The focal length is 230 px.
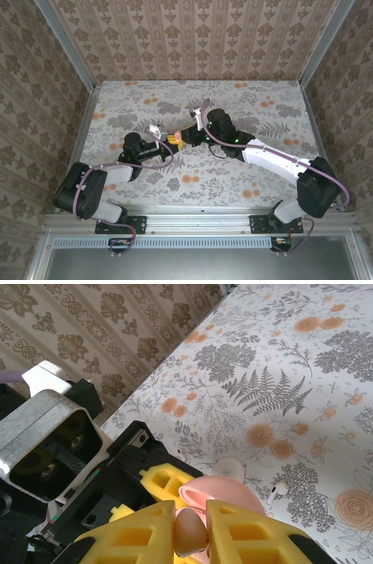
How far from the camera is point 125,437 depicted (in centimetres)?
17.0

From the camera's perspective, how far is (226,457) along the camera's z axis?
1.155 feet

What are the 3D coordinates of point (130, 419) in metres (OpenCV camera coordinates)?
(-0.136, -0.010, 0.535)

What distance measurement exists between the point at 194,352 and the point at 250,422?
0.872 feet

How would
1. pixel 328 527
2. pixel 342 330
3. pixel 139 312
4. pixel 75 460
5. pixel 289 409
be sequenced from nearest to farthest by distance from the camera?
pixel 75 460
pixel 328 527
pixel 289 409
pixel 342 330
pixel 139 312

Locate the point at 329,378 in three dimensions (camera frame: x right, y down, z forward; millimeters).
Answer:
(210, -68, 336)

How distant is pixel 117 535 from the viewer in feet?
0.218

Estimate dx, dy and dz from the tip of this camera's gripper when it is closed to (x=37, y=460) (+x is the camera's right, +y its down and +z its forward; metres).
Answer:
(-0.065, -0.020, 0.001)

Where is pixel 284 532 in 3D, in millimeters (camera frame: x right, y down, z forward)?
(27, 31, 64)

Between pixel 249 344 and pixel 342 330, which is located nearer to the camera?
pixel 342 330

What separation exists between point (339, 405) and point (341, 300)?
0.762 feet

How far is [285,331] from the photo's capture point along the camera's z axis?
0.433 m

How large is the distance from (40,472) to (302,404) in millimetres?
336

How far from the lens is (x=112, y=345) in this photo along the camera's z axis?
0.591 metres

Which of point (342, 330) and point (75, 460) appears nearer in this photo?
point (75, 460)

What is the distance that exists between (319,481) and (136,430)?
0.228m

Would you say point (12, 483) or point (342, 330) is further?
point (342, 330)

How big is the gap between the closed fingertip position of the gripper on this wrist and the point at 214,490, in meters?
0.021

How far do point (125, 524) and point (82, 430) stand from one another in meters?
0.059

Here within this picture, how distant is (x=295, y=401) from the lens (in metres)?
0.344

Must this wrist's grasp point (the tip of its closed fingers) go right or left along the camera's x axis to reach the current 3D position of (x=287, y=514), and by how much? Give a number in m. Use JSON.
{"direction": "right", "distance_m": 0.117}

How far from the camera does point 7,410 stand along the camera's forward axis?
0.161 metres

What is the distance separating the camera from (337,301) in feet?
1.341

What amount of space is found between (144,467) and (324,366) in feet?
1.107

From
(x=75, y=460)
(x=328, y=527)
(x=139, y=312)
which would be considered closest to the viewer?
(x=75, y=460)

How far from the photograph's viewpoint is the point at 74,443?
0.111 metres

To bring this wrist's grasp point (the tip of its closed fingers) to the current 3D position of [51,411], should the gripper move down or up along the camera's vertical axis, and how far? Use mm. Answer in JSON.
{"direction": "up", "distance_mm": 41}
